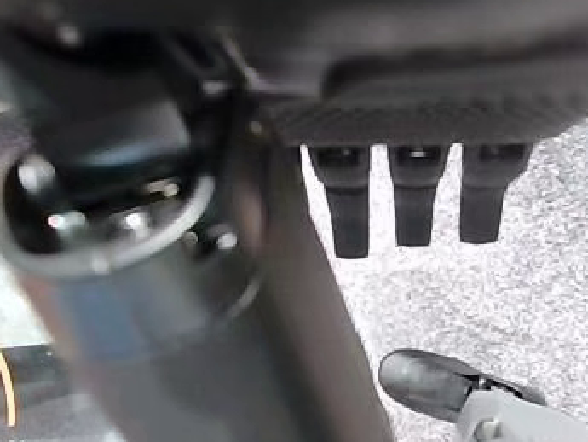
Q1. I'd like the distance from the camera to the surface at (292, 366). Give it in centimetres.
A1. 6.9 cm

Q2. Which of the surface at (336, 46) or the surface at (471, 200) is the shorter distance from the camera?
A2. The surface at (336, 46)

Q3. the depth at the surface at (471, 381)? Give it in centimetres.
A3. 50.8 cm

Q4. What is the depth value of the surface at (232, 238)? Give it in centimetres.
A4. 6.0 cm

